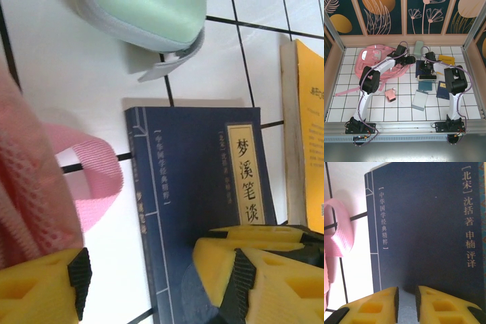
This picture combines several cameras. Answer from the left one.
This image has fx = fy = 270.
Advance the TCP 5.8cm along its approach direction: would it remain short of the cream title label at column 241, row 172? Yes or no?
yes

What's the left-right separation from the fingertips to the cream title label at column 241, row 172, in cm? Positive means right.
6.7

